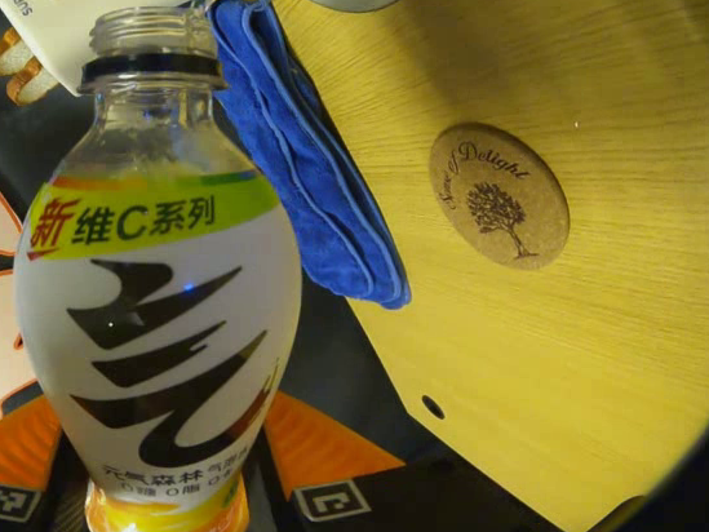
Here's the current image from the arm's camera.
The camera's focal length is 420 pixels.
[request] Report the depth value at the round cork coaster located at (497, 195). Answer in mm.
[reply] 255 mm
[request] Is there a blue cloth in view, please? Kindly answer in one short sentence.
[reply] Yes, there is a folded blue cloth at the edge of the table.
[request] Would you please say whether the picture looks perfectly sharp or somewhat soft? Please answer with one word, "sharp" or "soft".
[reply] Soft
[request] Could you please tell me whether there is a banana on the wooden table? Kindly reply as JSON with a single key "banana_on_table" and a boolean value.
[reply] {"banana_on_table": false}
